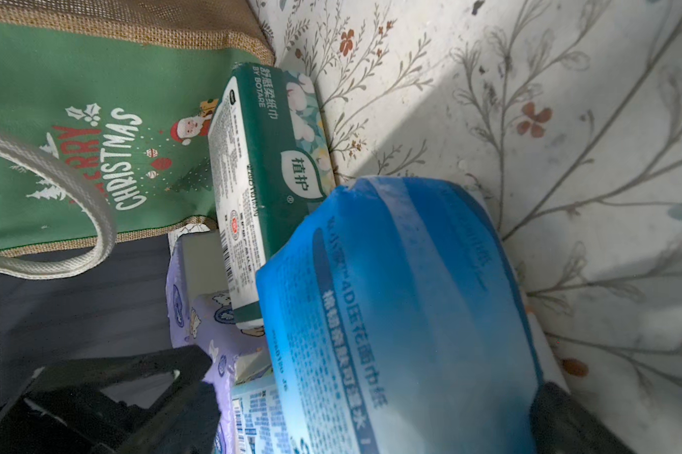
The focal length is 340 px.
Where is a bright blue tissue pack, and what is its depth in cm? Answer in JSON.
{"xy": [408, 374], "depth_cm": 8.4}
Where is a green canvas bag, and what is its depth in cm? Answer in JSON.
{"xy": [82, 27], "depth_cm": 21.5}
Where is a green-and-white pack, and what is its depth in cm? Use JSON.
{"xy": [268, 150], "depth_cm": 19.2}
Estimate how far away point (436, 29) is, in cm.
15.2
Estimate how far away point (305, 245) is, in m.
0.110
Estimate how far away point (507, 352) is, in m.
0.091
